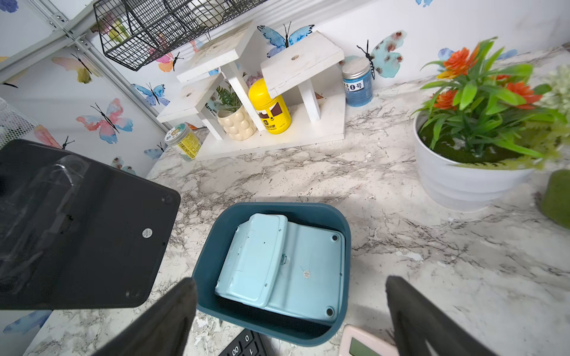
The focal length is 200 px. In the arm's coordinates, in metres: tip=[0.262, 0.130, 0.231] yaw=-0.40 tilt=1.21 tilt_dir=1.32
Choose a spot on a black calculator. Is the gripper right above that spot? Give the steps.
Black calculator: at (248, 336)
Going straight down, the gripper lands at: (349, 333)
Error right in the image ≈ -0.146 m
Error up in the image ≈ 0.003 m
Image right, in the arm's axes = (cos(yaw), sin(yaw)) = (cos(-0.40), sin(-0.40)) = (0.921, -0.389)
Image up, in the arm's axes = (-sin(yaw), cos(yaw)) = (0.389, 0.921)
Move = error right · image right + error up · image up = -0.146 · (0.921, -0.389) + 0.003 · (0.389, 0.921) = (-0.133, 0.060) m
Target = tip + move = (0.262, 0.130) + (-0.133, 0.060) = (0.129, 0.190) m
Distance to move = √((-0.133)² + 0.060²) = 0.146 m
Lined up (within 0.02 m)? 0.146 ≥ 0.02, so no
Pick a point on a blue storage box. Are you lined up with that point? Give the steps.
Blue storage box: at (266, 325)
Going straight down, the gripper lands at: (349, 333)
Error right in the image ≈ -0.102 m
Error up in the image ≈ 0.011 m
Image right, in the arm's axes = (cos(yaw), sin(yaw)) = (cos(-0.40), sin(-0.40)) = (0.921, -0.389)
Image up, in the arm's axes = (-sin(yaw), cos(yaw)) = (0.389, 0.921)
Move = error right · image right + error up · image up = -0.102 · (0.921, -0.389) + 0.011 · (0.389, 0.921) = (-0.090, 0.050) m
Target = tip + move = (0.262, 0.130) + (-0.090, 0.050) = (0.172, 0.180) m
Distance to move = √((-0.090)² + 0.050²) = 0.103 m
Lined up (within 0.02 m)? 0.103 ≥ 0.02, so no
